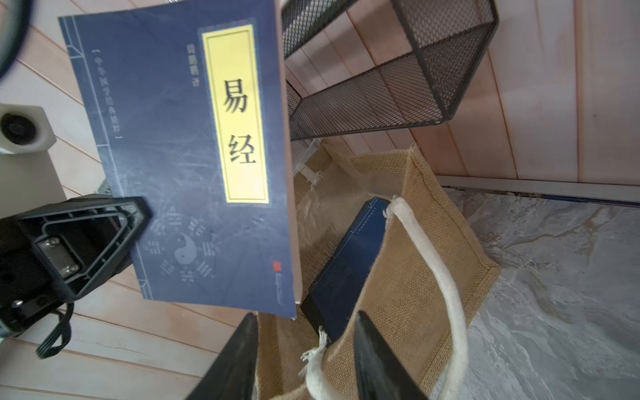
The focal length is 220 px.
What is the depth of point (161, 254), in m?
0.152
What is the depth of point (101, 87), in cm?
12.6
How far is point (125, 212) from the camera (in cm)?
14.3
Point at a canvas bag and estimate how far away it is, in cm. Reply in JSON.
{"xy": [401, 299], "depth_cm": 23.9}
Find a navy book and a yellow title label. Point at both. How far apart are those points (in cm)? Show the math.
Navy book: pixel (330, 302), depth ≈ 33.9 cm
Yellow title label: pixel (230, 46), depth ≈ 11.2 cm
Offset across the image ≈ 23.0 cm
Depth offset = 33.9 - 11.2 = 22.7 cm
Distance = √(offset across the image² + depth offset²) = √(23.0² + 22.7²) = 32.3 cm
